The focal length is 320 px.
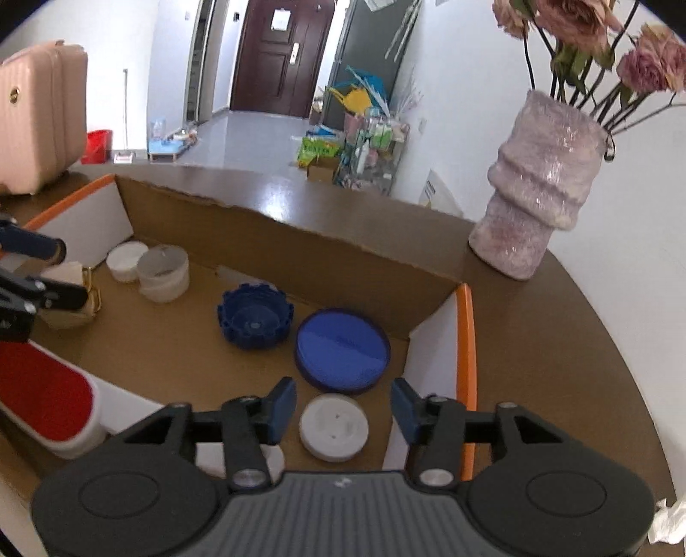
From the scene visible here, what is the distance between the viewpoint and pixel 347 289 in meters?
0.243

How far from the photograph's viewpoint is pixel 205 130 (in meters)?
2.971

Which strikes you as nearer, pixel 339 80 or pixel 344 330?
pixel 344 330

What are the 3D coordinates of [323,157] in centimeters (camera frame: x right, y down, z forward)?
(-15.9, -108.8, 210.9)

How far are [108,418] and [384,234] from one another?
0.345m

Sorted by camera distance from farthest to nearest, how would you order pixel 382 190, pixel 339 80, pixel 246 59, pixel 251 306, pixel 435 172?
pixel 246 59 > pixel 339 80 > pixel 382 190 > pixel 435 172 > pixel 251 306

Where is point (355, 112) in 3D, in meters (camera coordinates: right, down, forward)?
(0.073, -1.486, 2.078)

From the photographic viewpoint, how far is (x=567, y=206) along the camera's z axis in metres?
0.304

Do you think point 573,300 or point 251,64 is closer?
point 573,300

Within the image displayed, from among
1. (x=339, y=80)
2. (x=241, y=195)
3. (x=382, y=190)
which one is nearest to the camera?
(x=241, y=195)

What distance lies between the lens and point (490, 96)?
0.837 m

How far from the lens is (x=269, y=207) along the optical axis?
1.213ft

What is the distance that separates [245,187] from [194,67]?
11.639ft

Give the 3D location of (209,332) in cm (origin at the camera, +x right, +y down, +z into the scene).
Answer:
(-10.0, 1.7, 21.8)

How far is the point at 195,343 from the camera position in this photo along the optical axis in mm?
209

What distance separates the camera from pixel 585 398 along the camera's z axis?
25.9 centimetres

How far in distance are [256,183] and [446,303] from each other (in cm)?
32.8

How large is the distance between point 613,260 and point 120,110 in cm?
316.7

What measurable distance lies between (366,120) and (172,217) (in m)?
1.935

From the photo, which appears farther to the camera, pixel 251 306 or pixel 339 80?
pixel 339 80

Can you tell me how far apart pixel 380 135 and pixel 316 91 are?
2.897 metres

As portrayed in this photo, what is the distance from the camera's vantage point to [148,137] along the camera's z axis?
6.802 ft

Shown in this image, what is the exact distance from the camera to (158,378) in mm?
181
